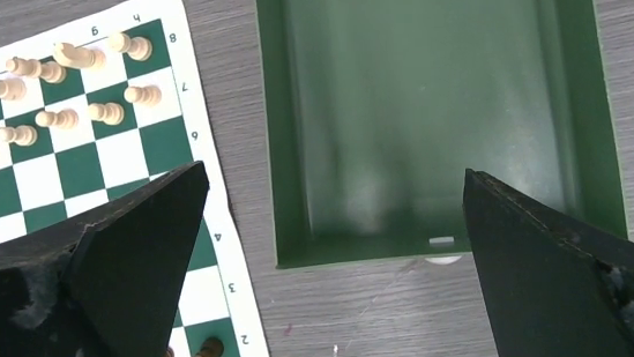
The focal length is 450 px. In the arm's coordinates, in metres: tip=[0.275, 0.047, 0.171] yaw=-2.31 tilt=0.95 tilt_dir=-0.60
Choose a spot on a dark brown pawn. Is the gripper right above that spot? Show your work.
Dark brown pawn: pixel (211, 350)
Where the gripper would land: (382, 166)
Error right in the image ≈ -0.116 m
Error up in the image ≈ -0.126 m
Image right, in the arm's axes = (cos(yaw), sin(yaw)) = (cos(-2.31), sin(-2.31)) = (-0.674, -0.739)
Image up, in the arm's axes = (-sin(yaw), cos(yaw)) = (0.739, -0.674)
Move = error right × image right + error up × image up = -0.116 × (-0.674, -0.739) + (-0.126) × (0.739, -0.674) = (-0.015, 0.171) m
Goal = tip + move = (0.275, 0.047) + (-0.015, 0.171) = (0.260, 0.218) m
Distance to move = √((-0.015)² + 0.171²) = 0.172 m
Lined up (within 0.02 m)? 0.172 ≥ 0.02, so no
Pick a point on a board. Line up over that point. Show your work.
Board: pixel (39, 185)
Where the gripper would land: (382, 166)
Error right in the image ≈ -0.263 m
Error up in the image ≈ -0.017 m
Image right, in the arm's axes = (cos(yaw), sin(yaw)) = (cos(-2.31), sin(-2.31)) = (-0.674, -0.739)
Image up, in the arm's axes = (-sin(yaw), cos(yaw)) = (0.739, -0.674)
Move = error right × image right + error up × image up = -0.263 × (-0.674, -0.739) + (-0.017) × (0.739, -0.674) = (0.165, 0.206) m
Goal = tip + move = (0.275, 0.047) + (0.165, 0.206) = (0.440, 0.253) m
Distance to move = √(0.165² + 0.206²) = 0.264 m
Lined up before moving (within 0.02 m)? 0.264 ≥ 0.02, so no
